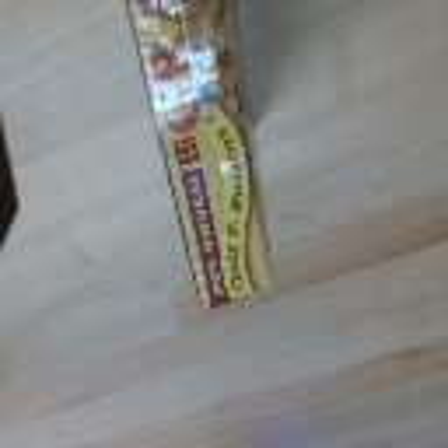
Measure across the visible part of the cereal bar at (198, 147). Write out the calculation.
Real size ≈ 3.4 cm
Edge pixels: (165, 155), (246, 136)
Apparent size = √((246 - 165)² + (155 - 136)²) = 83 px
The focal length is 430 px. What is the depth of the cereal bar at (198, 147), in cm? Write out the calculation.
Distance from the camera = focal length · real size / apparent size = 430 · 3.4 / 83 = 17.6 cm
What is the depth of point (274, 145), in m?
0.311
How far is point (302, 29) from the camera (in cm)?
28.1
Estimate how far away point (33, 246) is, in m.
0.345
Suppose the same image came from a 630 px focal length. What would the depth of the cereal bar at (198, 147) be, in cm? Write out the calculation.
Distance from the camera = focal length · real size / apparent size = 630 · 3.4 / 83 = 25.8 cm
